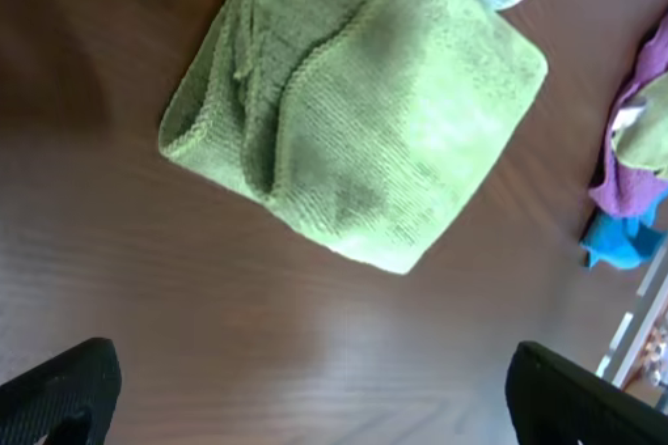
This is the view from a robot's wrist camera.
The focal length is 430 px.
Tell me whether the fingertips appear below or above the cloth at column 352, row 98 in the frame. below
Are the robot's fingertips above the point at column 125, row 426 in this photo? yes
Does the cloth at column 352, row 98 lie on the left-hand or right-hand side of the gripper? right
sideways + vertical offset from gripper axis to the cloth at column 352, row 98 0.016 m to the right / 0.041 m up
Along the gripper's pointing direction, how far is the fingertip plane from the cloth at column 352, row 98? 0.080 m
